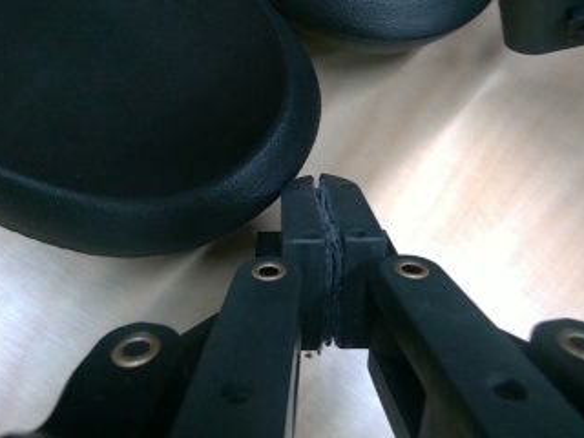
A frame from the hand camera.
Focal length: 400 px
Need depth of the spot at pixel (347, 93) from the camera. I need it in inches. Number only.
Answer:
5.6
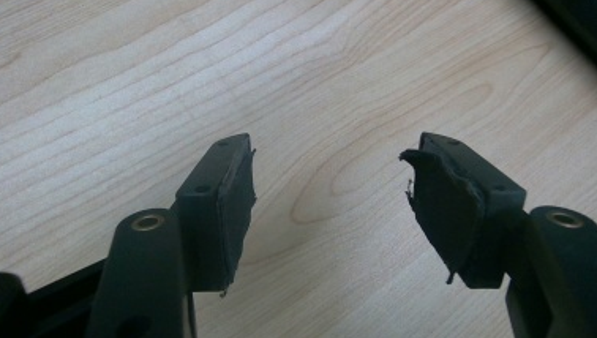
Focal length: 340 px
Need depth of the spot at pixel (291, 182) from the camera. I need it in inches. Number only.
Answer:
6.1
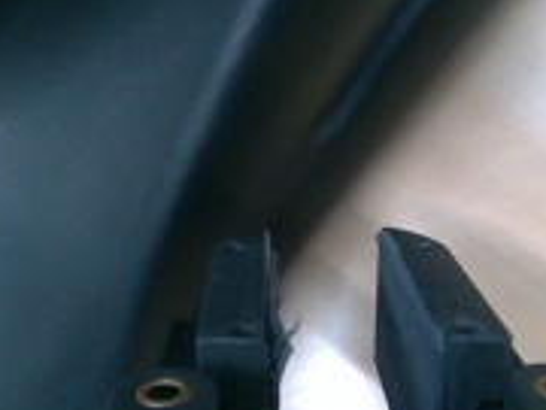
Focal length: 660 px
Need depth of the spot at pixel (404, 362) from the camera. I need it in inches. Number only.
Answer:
3.3
